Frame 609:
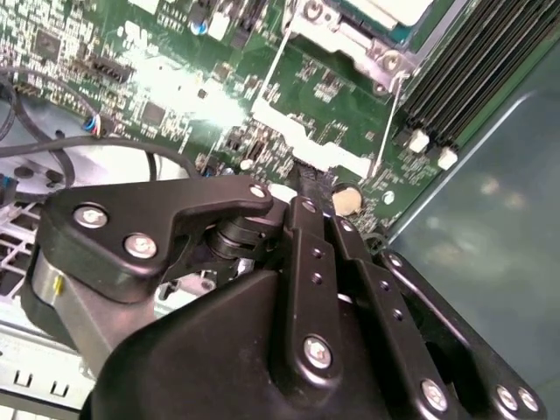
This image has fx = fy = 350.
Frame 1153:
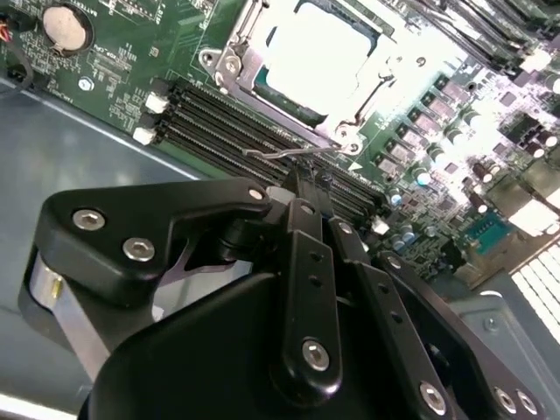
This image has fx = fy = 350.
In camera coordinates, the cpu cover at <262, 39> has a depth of 6.6 inches.
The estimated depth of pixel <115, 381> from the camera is 2.0 inches.
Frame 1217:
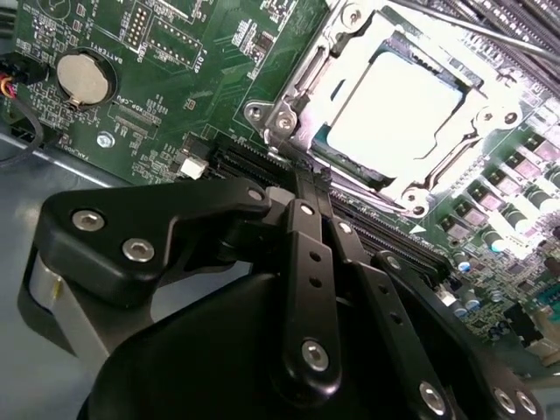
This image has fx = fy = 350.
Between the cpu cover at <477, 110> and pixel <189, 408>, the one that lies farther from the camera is the cpu cover at <477, 110>.
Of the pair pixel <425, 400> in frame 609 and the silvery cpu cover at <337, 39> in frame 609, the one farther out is the silvery cpu cover at <337, 39> in frame 609.
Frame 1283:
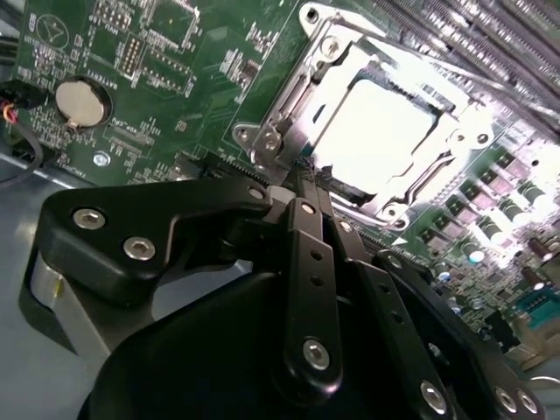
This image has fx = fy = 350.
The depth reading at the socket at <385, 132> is 5.8 inches.
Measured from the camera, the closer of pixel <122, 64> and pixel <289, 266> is pixel <289, 266>.
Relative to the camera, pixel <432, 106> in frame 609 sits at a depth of 7.3 inches.
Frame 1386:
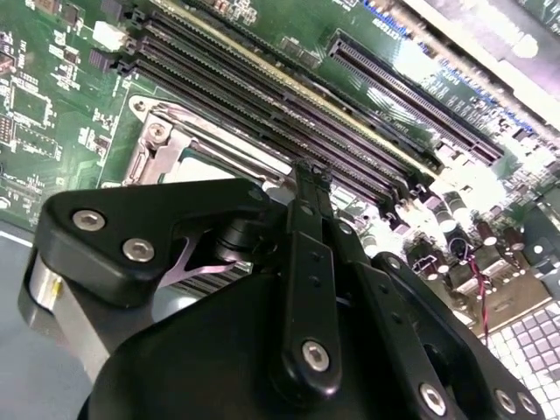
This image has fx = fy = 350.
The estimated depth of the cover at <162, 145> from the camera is 6.4 inches.
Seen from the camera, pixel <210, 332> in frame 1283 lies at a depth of 2.6 inches.
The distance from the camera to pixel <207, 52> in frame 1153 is 6.9 inches.
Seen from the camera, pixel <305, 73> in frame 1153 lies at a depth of 6.8 inches.
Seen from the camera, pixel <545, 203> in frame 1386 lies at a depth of 6.7 inches.
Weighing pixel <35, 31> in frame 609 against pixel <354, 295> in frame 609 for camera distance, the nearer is pixel <354, 295> in frame 609.
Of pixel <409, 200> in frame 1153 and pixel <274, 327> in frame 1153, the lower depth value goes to pixel <274, 327> in frame 1153.
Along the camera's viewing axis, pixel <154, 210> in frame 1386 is 3.3 inches out.
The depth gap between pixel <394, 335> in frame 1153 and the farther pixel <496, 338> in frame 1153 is 4.1 inches.
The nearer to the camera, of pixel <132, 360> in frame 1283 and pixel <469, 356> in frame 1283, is pixel <132, 360> in frame 1283.
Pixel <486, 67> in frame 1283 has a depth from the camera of 5.5 inches.
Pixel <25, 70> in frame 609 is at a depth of 7.0 inches.
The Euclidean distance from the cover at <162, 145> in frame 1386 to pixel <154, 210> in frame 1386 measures 3.5 inches.
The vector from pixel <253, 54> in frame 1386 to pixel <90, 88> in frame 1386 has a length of 3.5 inches.
